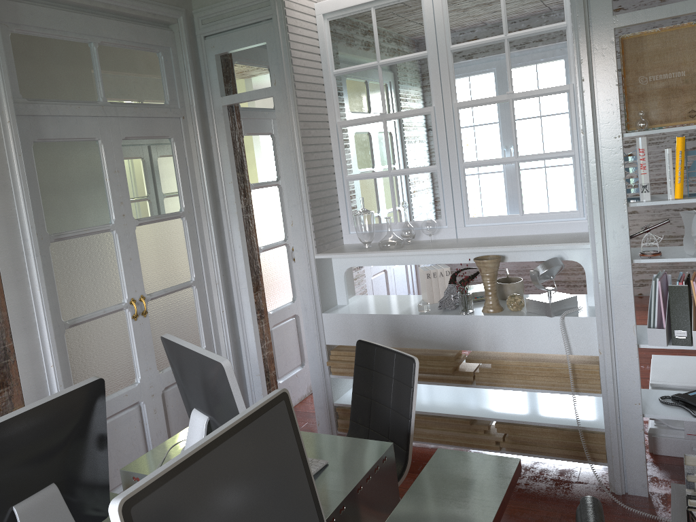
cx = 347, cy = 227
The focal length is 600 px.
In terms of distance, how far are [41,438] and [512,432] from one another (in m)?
2.33

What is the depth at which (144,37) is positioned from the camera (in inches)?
130

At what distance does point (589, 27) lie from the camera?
2.63 meters

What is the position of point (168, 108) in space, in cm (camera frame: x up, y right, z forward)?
(68, -103, 344)

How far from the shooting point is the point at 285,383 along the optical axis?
14.1 ft

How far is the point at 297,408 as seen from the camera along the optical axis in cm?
435

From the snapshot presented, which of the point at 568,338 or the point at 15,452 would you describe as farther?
the point at 568,338

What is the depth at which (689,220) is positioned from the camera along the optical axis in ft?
8.67

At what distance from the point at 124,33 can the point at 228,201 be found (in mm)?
1100

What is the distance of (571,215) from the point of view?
3.09m

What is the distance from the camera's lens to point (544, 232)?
3.17 meters

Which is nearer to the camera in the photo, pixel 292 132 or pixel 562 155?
pixel 562 155

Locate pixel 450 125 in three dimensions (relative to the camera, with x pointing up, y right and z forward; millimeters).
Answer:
(561, 567, 3313)

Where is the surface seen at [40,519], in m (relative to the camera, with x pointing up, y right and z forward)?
(-0.69, -0.72, 1.41)

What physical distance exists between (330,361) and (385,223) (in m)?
0.87

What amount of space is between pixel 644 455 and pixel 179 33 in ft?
10.8

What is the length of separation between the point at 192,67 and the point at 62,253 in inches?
54.0

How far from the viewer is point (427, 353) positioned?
3.27 meters

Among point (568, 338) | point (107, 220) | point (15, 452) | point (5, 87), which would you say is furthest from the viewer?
point (107, 220)

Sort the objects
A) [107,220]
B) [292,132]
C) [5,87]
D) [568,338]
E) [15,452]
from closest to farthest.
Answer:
[15,452], [5,87], [568,338], [107,220], [292,132]

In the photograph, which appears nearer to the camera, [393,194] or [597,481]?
[597,481]

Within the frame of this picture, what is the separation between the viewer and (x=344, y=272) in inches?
142

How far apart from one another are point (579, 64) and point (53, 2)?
8.05 feet
